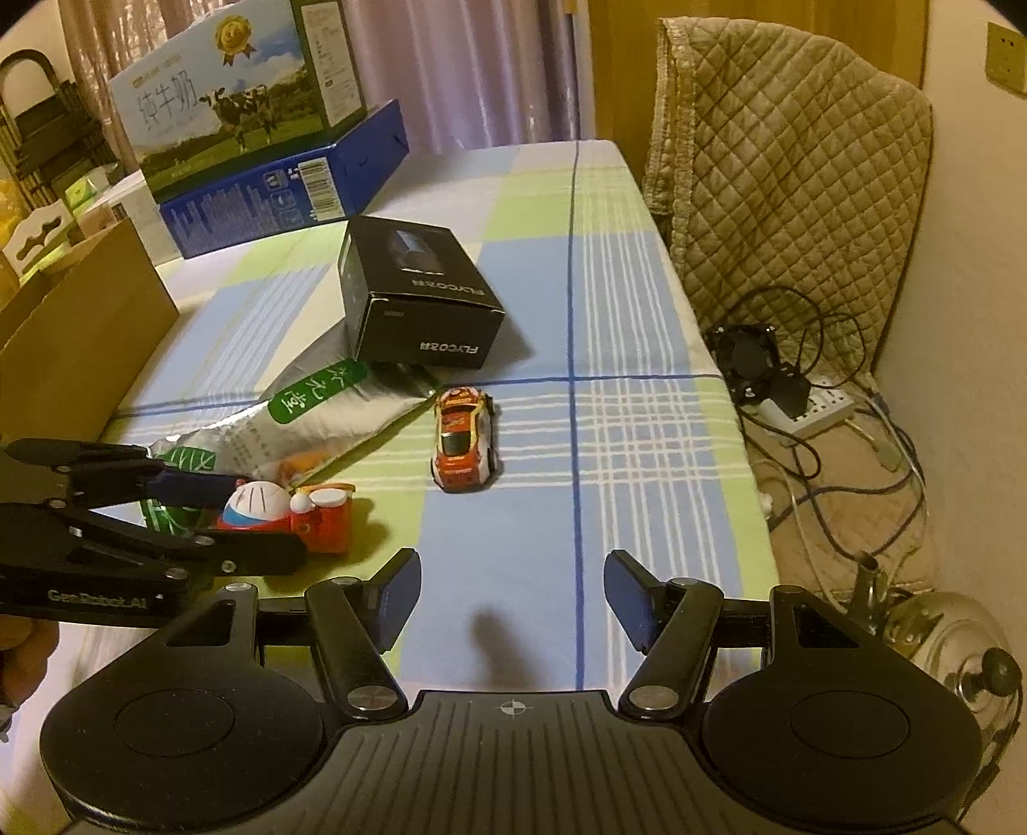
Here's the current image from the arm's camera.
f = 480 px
Which object has the smaller footprint in reality, the toy car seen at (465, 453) or the blue box seen at (326, 184)? toy car
Along the camera's axes, how far is it from the cardboard box seen at (418, 302) to the blue box seen at (326, 184) in each of left/right, up/down and forward/back? (Unit: millimetres) A rough figure will do. Count right and down and forward as positive. -149, -203, 191
Judging by depth from the camera, is the blue box seen at (326, 184) farther or closer than the toy car? farther
To land on the toy car, should the cardboard box seen at (418, 302) move up or down on screen? down
